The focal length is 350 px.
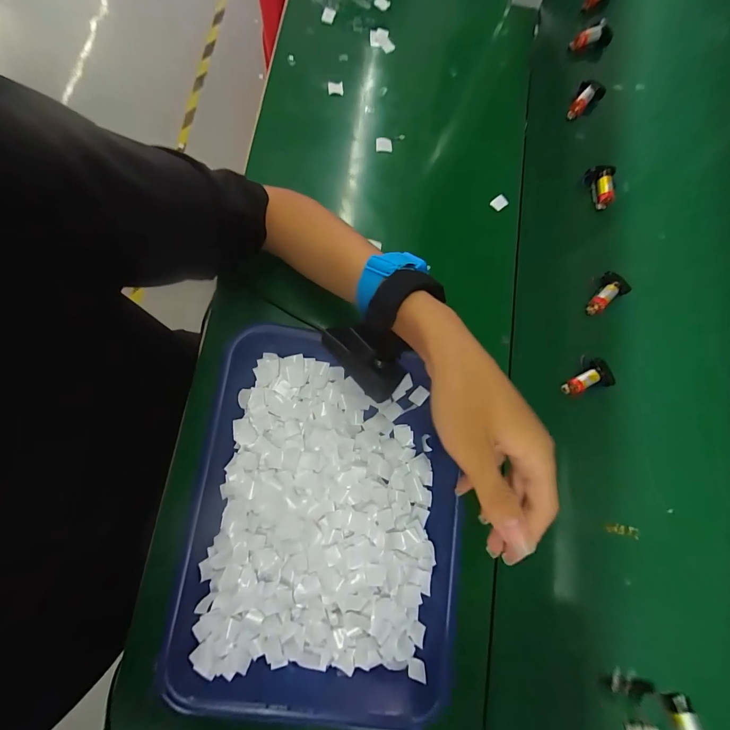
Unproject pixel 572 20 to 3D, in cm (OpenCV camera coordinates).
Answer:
(30.8, -51.1, 51.2)

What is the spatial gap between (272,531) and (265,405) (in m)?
0.122

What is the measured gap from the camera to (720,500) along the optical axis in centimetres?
46.4

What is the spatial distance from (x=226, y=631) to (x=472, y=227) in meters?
0.615

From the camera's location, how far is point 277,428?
1.149ft

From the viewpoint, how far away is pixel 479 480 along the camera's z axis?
8.34 inches

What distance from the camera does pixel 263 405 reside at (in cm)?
35.3

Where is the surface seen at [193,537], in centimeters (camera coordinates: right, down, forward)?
(-15.7, 15.8, 31.7)

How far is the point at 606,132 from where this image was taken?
0.462 metres

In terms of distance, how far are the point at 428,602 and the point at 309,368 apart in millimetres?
257

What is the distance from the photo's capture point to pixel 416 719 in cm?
29.7

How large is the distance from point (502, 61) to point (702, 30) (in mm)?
292

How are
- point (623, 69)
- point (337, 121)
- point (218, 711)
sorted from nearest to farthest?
point (218, 711) → point (337, 121) → point (623, 69)

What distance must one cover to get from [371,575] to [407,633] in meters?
0.067

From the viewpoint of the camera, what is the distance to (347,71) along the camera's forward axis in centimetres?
44.8

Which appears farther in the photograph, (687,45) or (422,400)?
(687,45)

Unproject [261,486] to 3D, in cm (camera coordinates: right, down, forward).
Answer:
(-10.1, 11.8, 33.7)

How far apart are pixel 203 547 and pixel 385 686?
20.9 cm

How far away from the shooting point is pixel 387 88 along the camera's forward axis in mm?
453

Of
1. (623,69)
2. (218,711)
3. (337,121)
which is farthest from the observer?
(623,69)

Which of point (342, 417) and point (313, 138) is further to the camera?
point (313, 138)

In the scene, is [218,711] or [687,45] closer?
[218,711]

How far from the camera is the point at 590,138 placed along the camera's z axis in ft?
1.510
